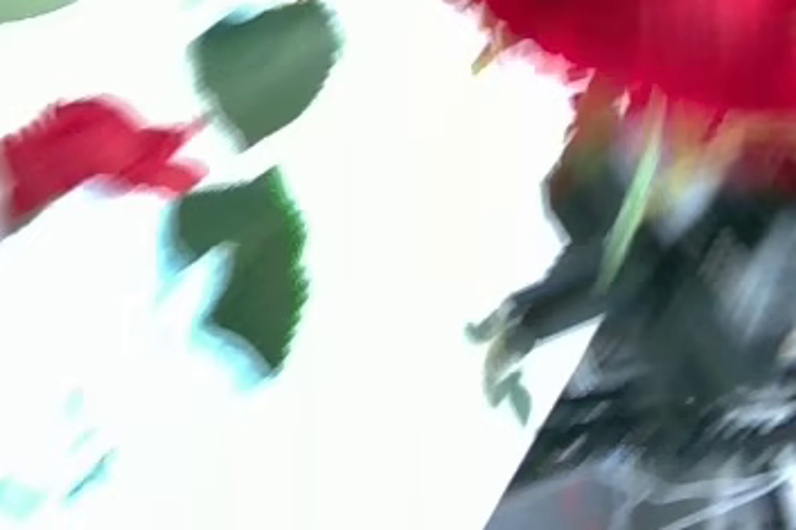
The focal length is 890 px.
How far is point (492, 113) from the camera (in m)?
0.91
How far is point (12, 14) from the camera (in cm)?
39.6
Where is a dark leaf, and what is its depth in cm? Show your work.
Location: (231, 59)
Opposite edges: (248, 19), (301, 113)
Apparent size = sqrt((301 - 248)^2 + (113 - 19)^2) = 108 px
True size ≈ 7.1 cm
Depth = focal length * true size / apparent size = 890 * 7.1 / 108 = 58.5 cm
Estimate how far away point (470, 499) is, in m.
0.67
